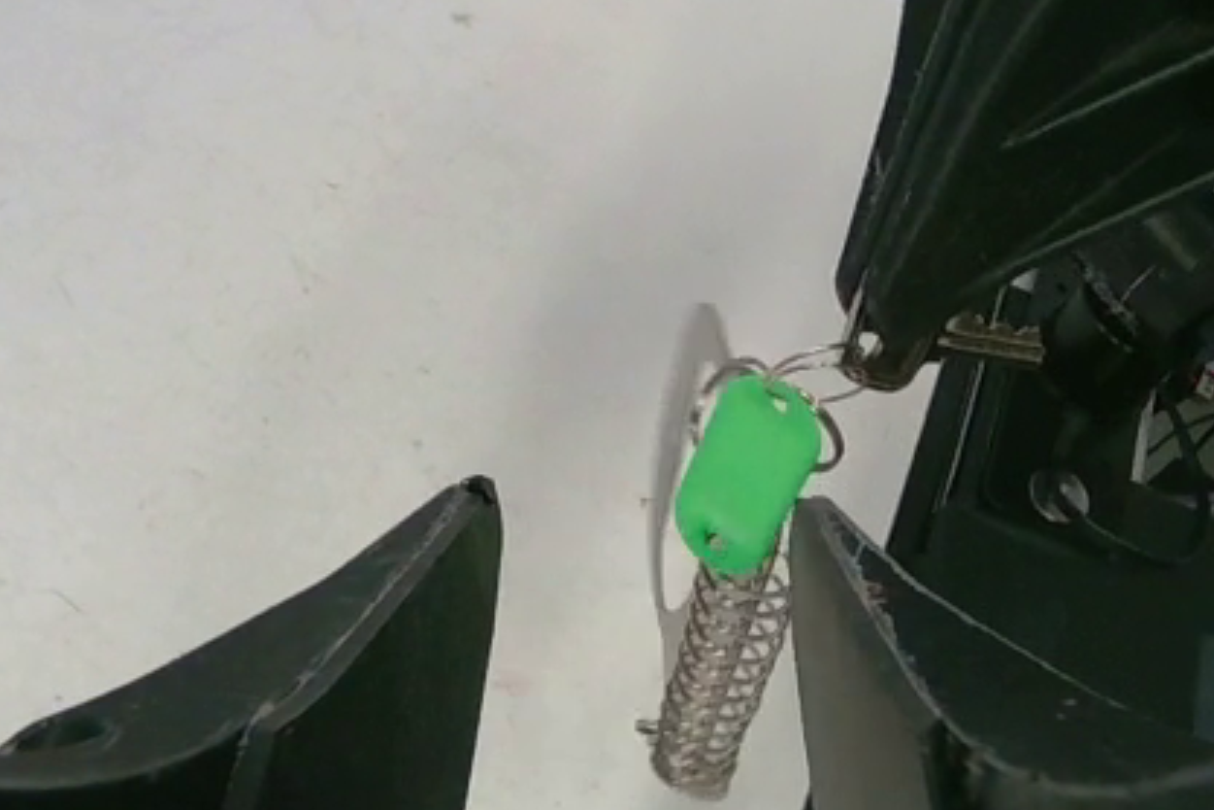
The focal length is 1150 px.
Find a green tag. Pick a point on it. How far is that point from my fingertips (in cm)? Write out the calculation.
Where the fingertips would meet: pixel (636, 515), depth ≈ 14.9 cm
Green tag: pixel (761, 444), depth ≈ 20.8 cm
Forward = object depth − fingertip depth = 20.8 − 14.9 = 5.9 cm
Right of the fingertips ≈ 2.1 cm
Down from the fingertips ≈ -0.6 cm
Total distance = √(forward² + right² + down²) = √(5.9² + 2.1² + (-0.6)²) = 6.3 cm
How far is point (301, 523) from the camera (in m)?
0.466
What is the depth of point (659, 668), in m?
0.465
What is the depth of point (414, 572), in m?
0.112
